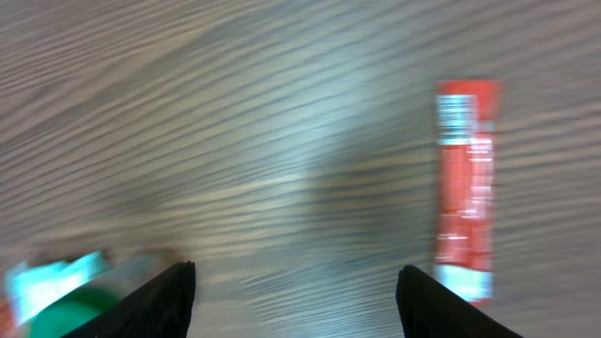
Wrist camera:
How far away does the green lid sit from the point where this was shot? Report lengths in mm. Format: JSON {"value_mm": 170}
In the left-right direction, how far is the green lid from the fingers? Report lengths in mm. Format: JSON Use signs: + is left. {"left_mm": 118}
Up-down offset from the TCP line to the green lid, per the wrist camera? Report lengths in mm. Format: JSON Count up as positive. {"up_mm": -68}
